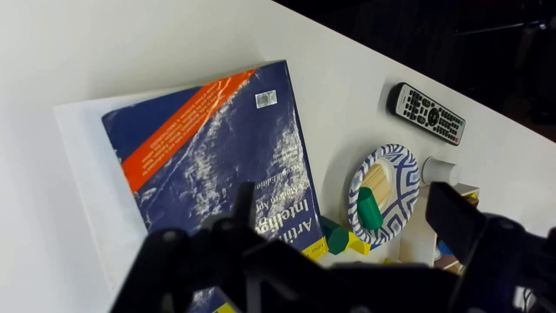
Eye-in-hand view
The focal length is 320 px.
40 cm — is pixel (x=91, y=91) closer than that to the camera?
Yes

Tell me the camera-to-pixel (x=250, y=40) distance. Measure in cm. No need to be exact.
34 cm from the camera.

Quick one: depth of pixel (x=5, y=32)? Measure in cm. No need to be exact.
24 cm.

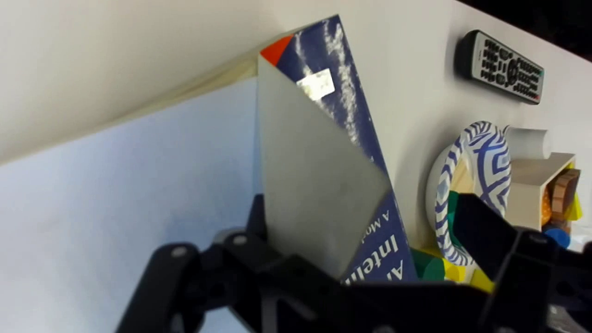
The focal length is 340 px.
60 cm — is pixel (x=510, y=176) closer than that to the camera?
Yes

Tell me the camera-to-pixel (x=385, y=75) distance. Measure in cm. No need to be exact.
29 cm from the camera.

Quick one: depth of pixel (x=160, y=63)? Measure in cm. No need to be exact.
18 cm.

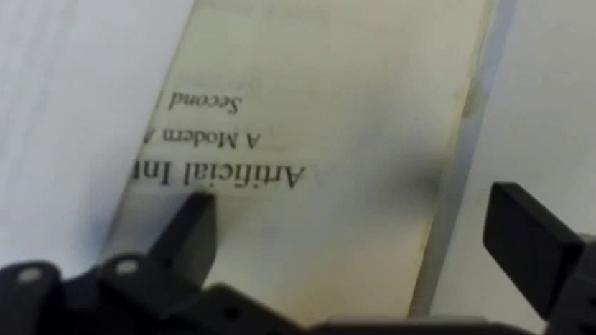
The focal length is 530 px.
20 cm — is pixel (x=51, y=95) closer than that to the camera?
Yes

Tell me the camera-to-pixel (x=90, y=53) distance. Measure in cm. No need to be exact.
12 cm from the camera.

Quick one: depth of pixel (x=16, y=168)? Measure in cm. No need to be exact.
13 cm.

